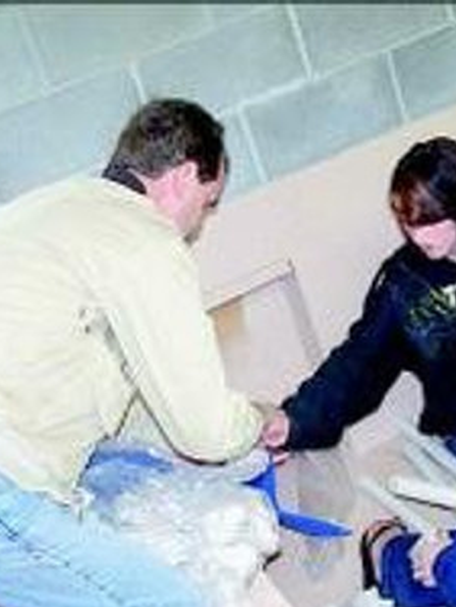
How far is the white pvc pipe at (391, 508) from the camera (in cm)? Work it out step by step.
Endpoints: (358, 478), (426, 532)
True span: about 18.2 cm
Apparent span = sqrt((426 - 358)^2 + (532 - 478)^2) = 87 px
Focal length: about 1120 px
Distance from the camera = focal length * true span / apparent span = 1120 * 18.2 / 87 = 234.3 cm
